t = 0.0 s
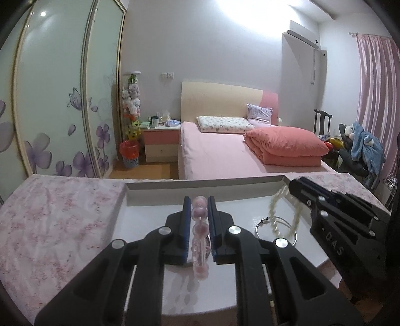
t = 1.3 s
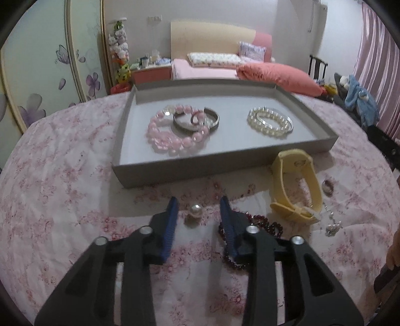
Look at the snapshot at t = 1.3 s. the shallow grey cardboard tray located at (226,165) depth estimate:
15 centimeters
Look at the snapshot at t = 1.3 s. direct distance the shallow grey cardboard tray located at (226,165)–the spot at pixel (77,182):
18 centimeters
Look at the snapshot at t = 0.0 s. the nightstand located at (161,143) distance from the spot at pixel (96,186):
159 centimeters
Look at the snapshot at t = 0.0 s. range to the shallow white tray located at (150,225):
21 centimeters
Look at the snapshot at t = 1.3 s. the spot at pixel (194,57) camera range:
146 centimeters
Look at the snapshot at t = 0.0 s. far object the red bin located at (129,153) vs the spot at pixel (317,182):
the red bin located at (129,153)
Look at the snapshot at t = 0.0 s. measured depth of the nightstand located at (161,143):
182 centimeters
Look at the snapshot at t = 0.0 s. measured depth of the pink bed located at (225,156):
120 centimeters
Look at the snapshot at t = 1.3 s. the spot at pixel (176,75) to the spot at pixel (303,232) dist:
151 centimeters
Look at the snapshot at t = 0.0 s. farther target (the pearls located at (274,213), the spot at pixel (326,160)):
the spot at pixel (326,160)
